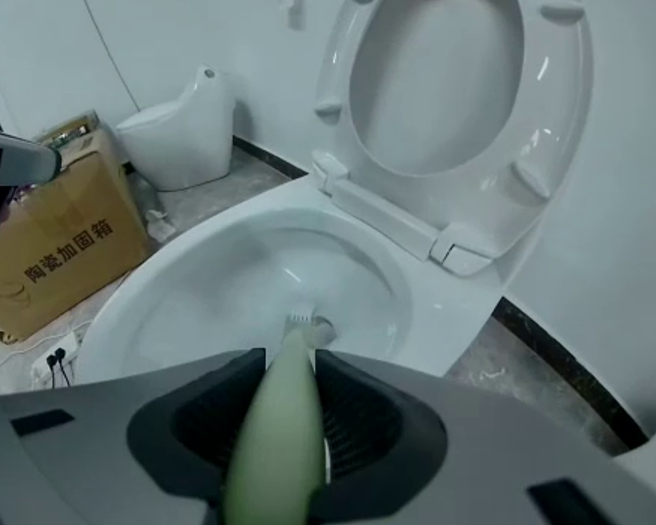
Find the depth of point (x=155, y=240). (in centimetres) Tell me briefly. 82.3 centimeters from the camera.
Which would the camera see as farther away: point (x=135, y=215) or point (x=273, y=72)? Tell me briefly. Probably point (x=273, y=72).
Tell me which of point (x=493, y=173) and point (x=93, y=270) sits nearer to the lens. Tell me briefly. It's point (x=493, y=173).
What distance is point (x=113, y=161) from the camera at in centimetres? Tell me briefly. Roughly 59.8 centimeters from the viewpoint.
